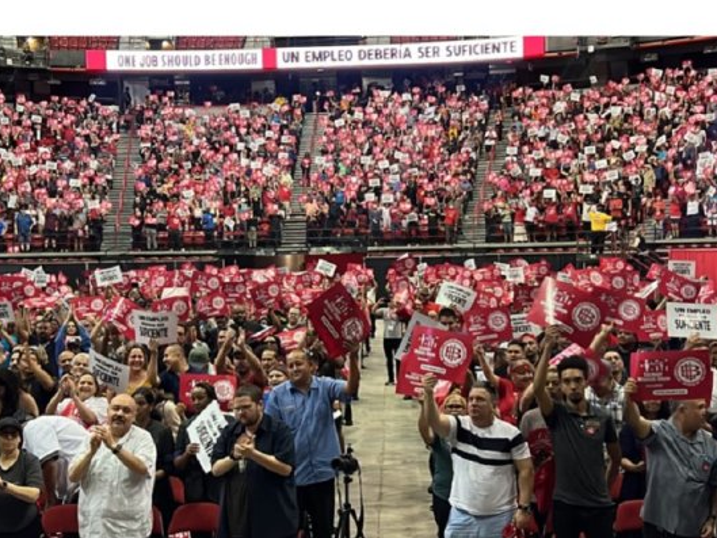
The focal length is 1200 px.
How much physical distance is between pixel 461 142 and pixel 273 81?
11792 mm

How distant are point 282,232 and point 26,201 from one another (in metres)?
7.96

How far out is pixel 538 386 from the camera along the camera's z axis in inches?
308

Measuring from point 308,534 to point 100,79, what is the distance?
4292 cm

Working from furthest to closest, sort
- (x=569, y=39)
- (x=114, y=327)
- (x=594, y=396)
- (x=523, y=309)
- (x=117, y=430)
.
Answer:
(x=569, y=39) > (x=523, y=309) > (x=114, y=327) > (x=594, y=396) > (x=117, y=430)

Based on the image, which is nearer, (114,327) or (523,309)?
(114,327)

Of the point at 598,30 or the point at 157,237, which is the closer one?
the point at 598,30

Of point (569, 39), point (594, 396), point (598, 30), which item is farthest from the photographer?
point (569, 39)

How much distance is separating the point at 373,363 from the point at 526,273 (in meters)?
3.68

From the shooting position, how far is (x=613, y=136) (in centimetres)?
3693

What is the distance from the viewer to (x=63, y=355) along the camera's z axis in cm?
1141

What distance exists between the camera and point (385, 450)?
51.1 ft

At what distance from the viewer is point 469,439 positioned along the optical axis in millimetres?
7604

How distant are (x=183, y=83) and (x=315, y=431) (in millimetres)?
41721

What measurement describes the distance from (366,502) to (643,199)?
22.0 meters

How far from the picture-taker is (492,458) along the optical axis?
7.52 meters

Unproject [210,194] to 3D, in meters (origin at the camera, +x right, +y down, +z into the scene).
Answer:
(-4.64, -2.34, 37.51)

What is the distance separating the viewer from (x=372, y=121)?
43.2 meters

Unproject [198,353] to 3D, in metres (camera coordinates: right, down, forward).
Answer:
(-1.55, 0.81, 11.55)

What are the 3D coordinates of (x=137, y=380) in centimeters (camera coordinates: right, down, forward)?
(-194, 98, 1050)

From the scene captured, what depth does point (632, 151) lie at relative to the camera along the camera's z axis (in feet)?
116

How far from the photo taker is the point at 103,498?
753 cm
